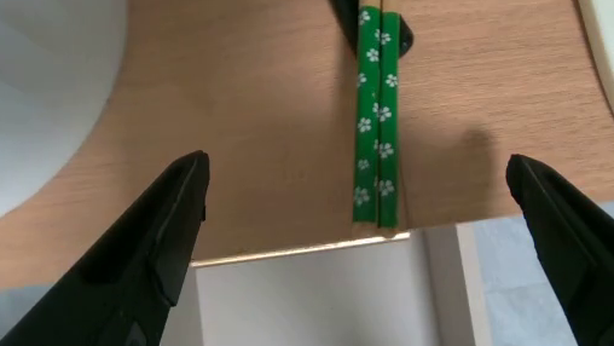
Am I right that pixel <496, 16> is closer to the camera than the green chopsticks at <377, 115>, or not? Write 1 for yes and 0 for no. Answer: 0
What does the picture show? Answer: Two green sticks with a white flower pattern lie on a brown wooden surface, with black gripper fingers at the left and right edges.
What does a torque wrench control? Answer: How tightly a bolt is turned.
I need to know if pixel <248, 81> is closer than 8 centimetres to the camera. Write 1 for yes and 0 for no. Answer: 0
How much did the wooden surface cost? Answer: I can't tell its price from the photo.
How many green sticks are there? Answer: There are two green sticks.
Guess how far the counter at <249, 102> is from the lens. Use a full sentence. Answer: Seen from the camera, the counter at <249, 102> lies at a depth of 16.0 centimetres.
